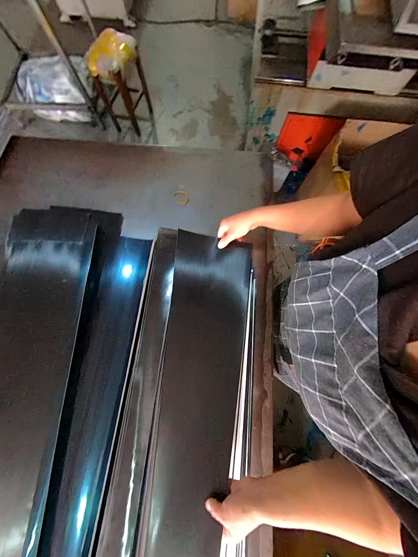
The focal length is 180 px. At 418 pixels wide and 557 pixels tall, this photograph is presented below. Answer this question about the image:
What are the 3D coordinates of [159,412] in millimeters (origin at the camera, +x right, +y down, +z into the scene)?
(-135, 365, 495)

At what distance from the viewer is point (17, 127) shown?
152.0 cm

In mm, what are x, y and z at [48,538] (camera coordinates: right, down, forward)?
(-411, 666, 467)

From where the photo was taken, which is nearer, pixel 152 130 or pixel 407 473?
pixel 407 473

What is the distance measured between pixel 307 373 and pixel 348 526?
0.230 metres

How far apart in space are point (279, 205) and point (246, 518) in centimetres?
59.0

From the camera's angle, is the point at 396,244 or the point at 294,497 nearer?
the point at 396,244

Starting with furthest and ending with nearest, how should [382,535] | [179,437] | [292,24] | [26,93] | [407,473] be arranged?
[26,93] → [292,24] → [179,437] → [382,535] → [407,473]

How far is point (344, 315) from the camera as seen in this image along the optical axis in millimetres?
211

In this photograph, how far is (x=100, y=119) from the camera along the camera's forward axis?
1527mm

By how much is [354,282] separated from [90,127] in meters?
2.292

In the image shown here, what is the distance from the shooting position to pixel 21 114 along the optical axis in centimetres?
149.1

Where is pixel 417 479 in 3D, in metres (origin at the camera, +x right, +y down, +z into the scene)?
(0.166, 0.160, 0.145)

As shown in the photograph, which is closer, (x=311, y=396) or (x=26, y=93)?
(x=311, y=396)

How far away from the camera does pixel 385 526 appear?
24.4cm

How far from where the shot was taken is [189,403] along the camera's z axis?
519mm

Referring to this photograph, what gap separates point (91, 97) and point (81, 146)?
1.313 metres

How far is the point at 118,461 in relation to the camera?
40.4 cm

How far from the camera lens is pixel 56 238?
0.581m

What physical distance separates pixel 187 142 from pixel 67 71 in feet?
2.907

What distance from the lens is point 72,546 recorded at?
18.69 inches

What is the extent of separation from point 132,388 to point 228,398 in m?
0.272

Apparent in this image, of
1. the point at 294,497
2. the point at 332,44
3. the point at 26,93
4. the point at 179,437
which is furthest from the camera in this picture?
the point at 26,93
